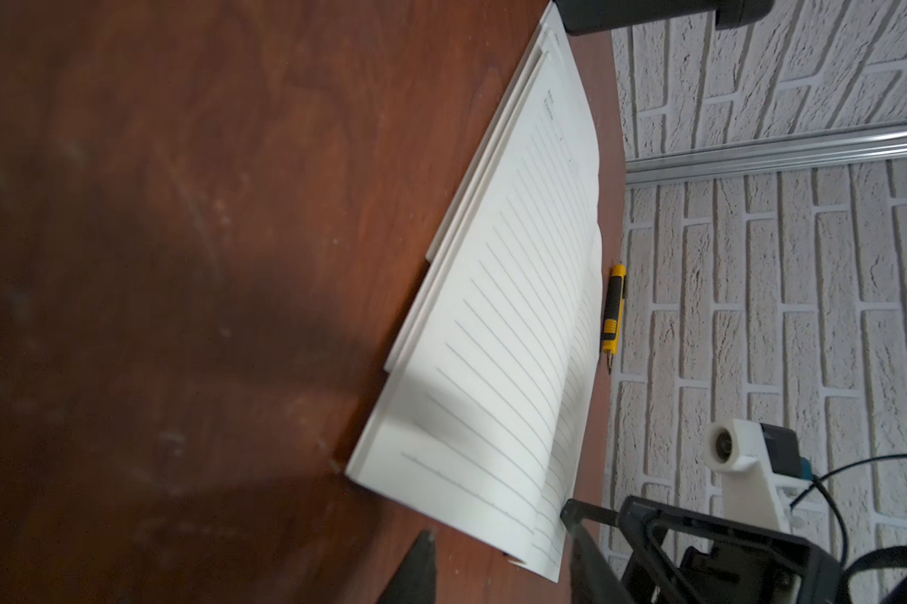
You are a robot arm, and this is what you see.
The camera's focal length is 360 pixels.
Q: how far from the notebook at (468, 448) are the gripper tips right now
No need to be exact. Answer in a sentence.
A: Distance from the claw tips to the notebook at (468, 448) is estimated at 0.04 m.
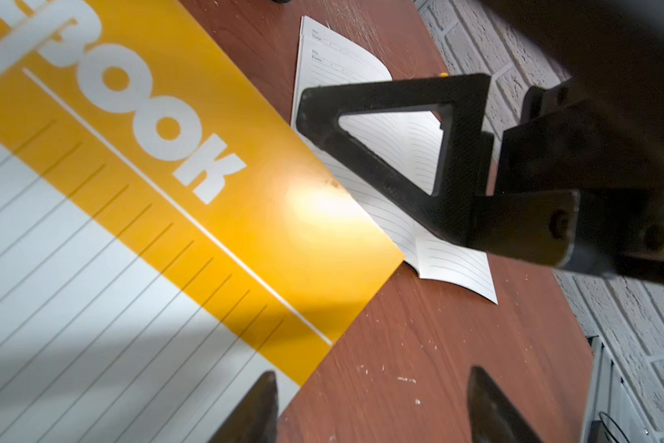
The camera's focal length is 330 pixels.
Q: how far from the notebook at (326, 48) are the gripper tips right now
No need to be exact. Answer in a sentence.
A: Distance from the claw tips to the notebook at (326, 48) is estimated at 0.30 m.
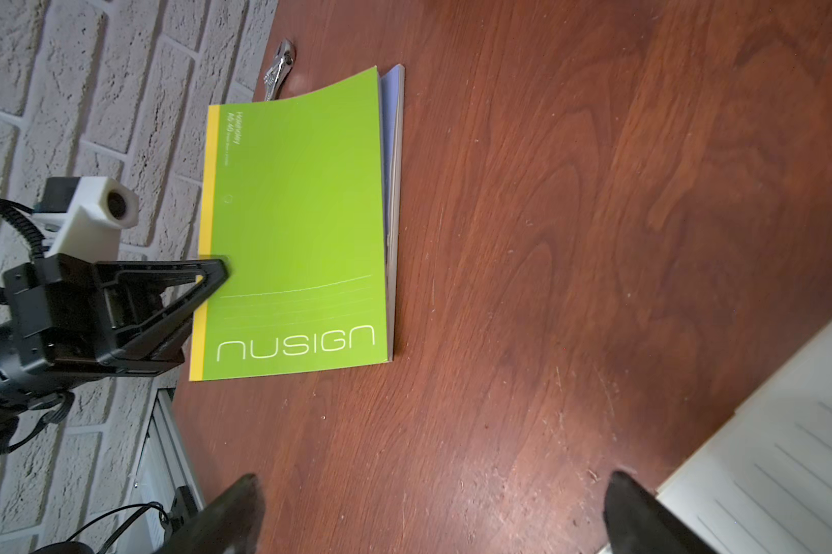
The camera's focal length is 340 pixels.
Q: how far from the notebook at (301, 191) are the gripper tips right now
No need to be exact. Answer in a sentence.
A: Distance from the claw tips to the notebook at (301, 191) is estimated at 0.24 m.
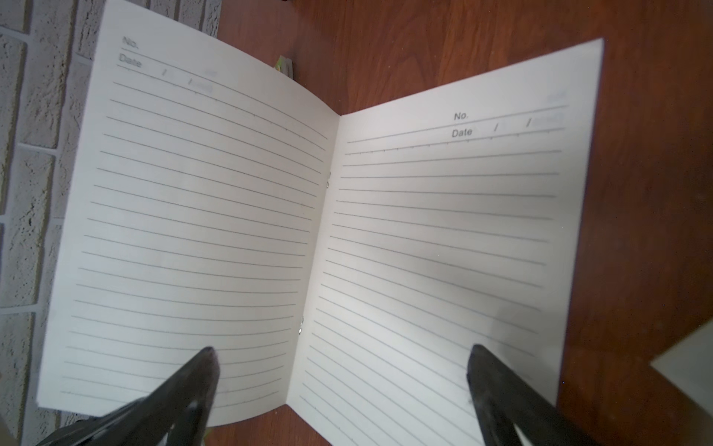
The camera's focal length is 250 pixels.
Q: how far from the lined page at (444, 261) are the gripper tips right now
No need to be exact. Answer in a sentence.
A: Distance from the claw tips to the lined page at (444, 261) is estimated at 0.06 m.
